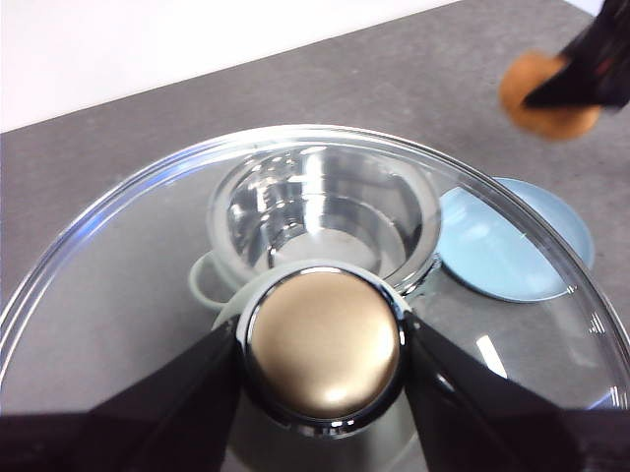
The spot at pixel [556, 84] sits 32.7 cm from the camera.
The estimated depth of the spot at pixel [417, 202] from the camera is 45.9 cm.
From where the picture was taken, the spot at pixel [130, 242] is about 59.7 cm away.
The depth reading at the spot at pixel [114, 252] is 58.8 cm.
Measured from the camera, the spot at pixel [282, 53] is 89.7 cm away.
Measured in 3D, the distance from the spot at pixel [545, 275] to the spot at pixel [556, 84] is 29.6 cm.
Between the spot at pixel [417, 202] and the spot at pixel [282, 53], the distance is 57.7 cm.
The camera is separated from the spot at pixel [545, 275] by 55.3 cm.
